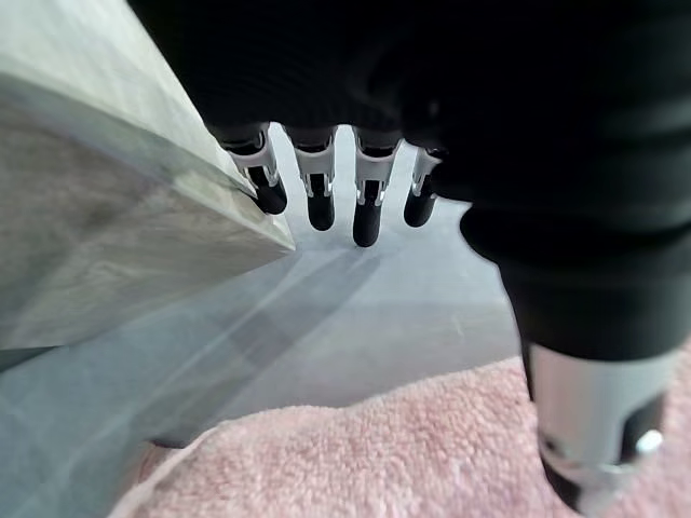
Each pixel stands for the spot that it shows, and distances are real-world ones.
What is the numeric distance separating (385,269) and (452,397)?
95mm

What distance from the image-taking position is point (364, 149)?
137mm

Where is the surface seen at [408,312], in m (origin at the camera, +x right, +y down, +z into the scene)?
(0.032, 0.019, 0.195)

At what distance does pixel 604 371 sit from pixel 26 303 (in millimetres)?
181

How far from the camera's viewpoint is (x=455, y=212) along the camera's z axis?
19.8 cm

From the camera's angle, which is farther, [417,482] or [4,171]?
[417,482]

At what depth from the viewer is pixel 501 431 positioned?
0.11 metres

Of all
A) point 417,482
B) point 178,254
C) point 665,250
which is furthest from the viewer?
point 178,254

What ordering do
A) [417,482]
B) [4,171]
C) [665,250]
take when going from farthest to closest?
[417,482]
[4,171]
[665,250]

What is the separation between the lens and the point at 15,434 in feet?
0.70

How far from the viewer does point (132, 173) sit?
0.271ft

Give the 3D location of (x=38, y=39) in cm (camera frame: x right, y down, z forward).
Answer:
(-5.7, -4.4, 6.0)

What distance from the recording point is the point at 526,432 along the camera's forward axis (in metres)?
0.11

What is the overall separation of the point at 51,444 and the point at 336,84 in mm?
274

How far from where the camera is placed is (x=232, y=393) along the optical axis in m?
0.20

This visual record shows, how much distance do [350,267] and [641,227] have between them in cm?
16.5

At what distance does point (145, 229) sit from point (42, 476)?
21.3 centimetres

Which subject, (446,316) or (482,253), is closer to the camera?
(482,253)

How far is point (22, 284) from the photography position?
11.4 centimetres

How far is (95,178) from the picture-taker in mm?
80

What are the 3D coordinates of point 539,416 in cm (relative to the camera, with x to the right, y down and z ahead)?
(3.8, 2.8, 6.9)

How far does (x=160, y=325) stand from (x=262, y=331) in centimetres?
6.6

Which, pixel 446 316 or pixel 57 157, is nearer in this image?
pixel 57 157
